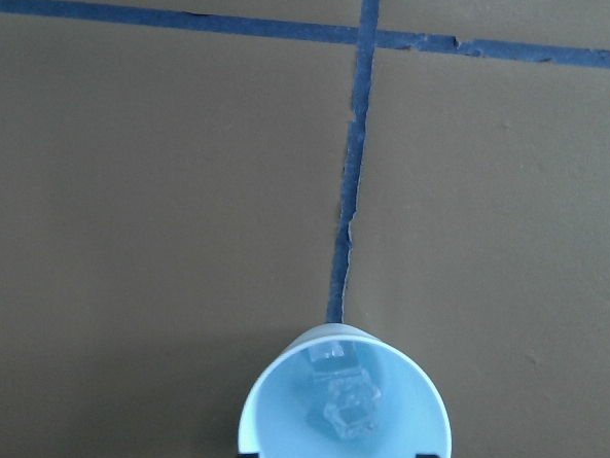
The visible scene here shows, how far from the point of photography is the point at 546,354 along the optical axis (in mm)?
255

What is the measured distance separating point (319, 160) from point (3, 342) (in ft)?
0.66

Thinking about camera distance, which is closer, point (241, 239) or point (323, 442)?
point (323, 442)

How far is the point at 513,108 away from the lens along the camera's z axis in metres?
0.26

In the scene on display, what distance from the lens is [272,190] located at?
0.26 m

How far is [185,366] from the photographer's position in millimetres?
259

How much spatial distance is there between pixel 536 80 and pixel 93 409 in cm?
30.0

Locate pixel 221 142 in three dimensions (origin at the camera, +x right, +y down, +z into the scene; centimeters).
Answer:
(-4.6, -4.8, 26.1)

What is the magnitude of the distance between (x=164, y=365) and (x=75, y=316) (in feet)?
0.18

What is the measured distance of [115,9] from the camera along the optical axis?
26.4 cm

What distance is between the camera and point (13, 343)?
26.2cm

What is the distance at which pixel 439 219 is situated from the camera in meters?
0.26

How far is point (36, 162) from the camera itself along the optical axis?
0.26 meters

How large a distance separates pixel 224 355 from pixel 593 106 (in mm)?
240

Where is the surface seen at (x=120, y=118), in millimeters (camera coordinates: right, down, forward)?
(-103, -61, 263)

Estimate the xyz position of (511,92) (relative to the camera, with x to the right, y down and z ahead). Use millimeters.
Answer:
(112, -74, 258)

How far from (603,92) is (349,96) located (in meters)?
0.14

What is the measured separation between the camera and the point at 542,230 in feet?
0.84

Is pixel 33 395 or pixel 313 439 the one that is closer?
pixel 313 439

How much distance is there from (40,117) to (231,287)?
14.4 cm
